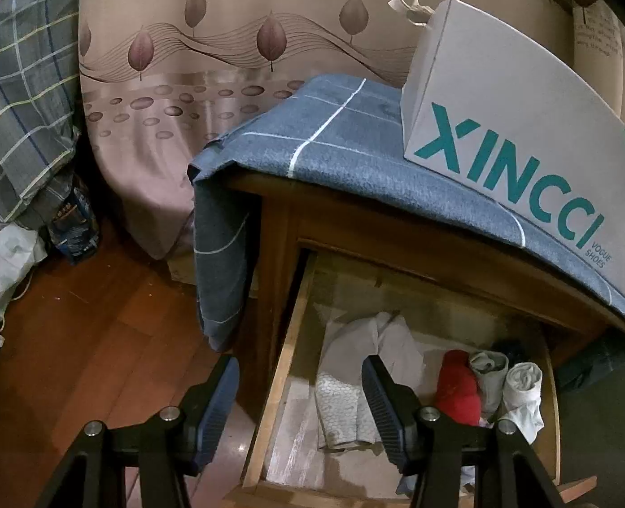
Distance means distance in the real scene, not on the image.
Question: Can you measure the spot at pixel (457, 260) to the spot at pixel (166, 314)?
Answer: 0.636 metres

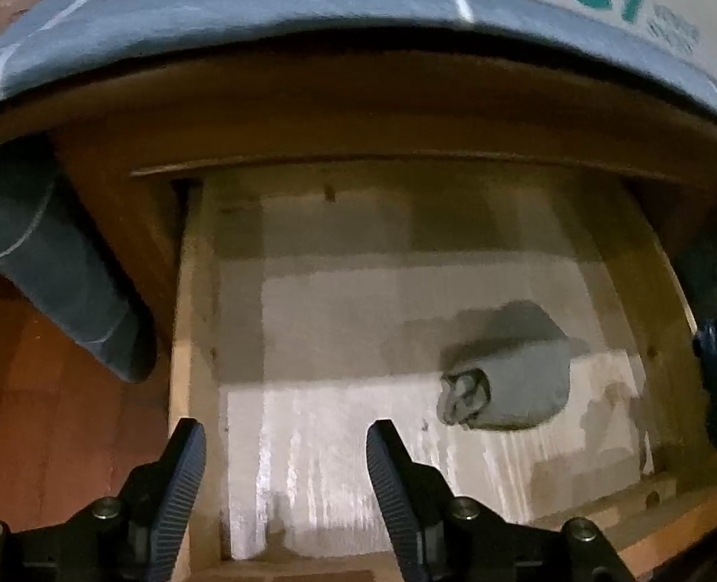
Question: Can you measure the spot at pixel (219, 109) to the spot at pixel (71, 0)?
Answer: 0.088 metres

